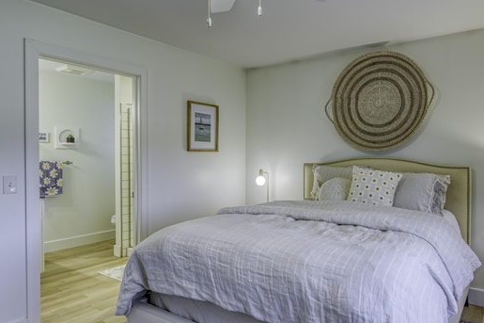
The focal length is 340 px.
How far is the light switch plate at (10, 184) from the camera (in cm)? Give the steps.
Edge pixels: (10, 175), (10, 194)
Actual size ~ 12.9 cm
Size in pixels = 194 - 175 = 19 px
Depth = focal length * actual size / size in pixels = 340 * 12.9 / 19 = 230.8 cm
